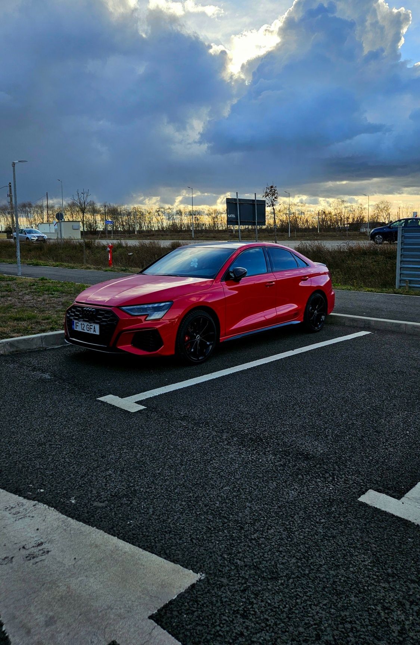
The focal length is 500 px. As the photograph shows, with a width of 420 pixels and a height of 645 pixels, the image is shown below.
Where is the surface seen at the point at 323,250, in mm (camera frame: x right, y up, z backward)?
(5449, 3477, -23906)

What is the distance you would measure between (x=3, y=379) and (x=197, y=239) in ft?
155

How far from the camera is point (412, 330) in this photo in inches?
316

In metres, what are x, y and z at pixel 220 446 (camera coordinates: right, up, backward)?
(0.08, -0.92, -3.71)

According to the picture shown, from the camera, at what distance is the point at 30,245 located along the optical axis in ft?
123

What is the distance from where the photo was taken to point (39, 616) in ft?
6.72

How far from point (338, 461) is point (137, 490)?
1.40 meters

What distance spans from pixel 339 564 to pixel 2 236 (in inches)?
3270

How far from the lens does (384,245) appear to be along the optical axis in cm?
2380

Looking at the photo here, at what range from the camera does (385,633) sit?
198 centimetres

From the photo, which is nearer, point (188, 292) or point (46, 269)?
point (188, 292)

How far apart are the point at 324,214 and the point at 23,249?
48.9 m

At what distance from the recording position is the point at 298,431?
399 centimetres

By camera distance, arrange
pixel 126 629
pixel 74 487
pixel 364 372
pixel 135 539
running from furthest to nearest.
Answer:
pixel 364 372, pixel 74 487, pixel 135 539, pixel 126 629

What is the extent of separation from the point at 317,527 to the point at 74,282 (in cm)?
1254

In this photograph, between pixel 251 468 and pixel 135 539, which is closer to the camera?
pixel 135 539

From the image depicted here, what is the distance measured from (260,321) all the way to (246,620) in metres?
5.05

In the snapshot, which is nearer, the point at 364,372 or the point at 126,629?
the point at 126,629

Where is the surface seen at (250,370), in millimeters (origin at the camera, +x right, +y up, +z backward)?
(475, -558, -5812)

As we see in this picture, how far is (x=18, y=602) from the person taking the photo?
6.97 feet

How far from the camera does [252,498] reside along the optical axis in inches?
117

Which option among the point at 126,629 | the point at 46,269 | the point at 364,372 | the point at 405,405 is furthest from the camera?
the point at 46,269

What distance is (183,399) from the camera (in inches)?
188
